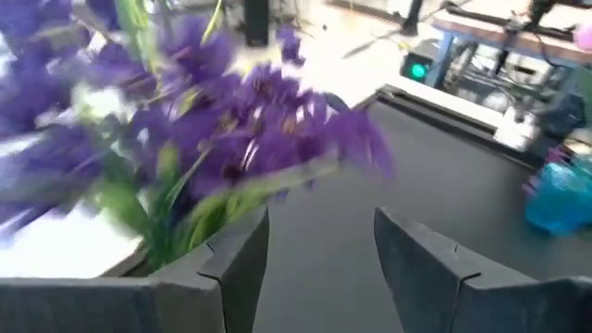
The nearer to the camera, of the surface at column 499, row 96 and the surface at column 376, row 274, is the surface at column 376, row 274.
Comparing how far the surface at column 291, row 264 and the surface at column 551, row 59 are from the camera, the farther is the surface at column 551, row 59.
In the depth comparison of the surface at column 253, row 251 and the surface at column 548, row 38, the closer one is the surface at column 253, row 251.
The distance between the lens and the surface at column 428, row 48 is 2.19 m.
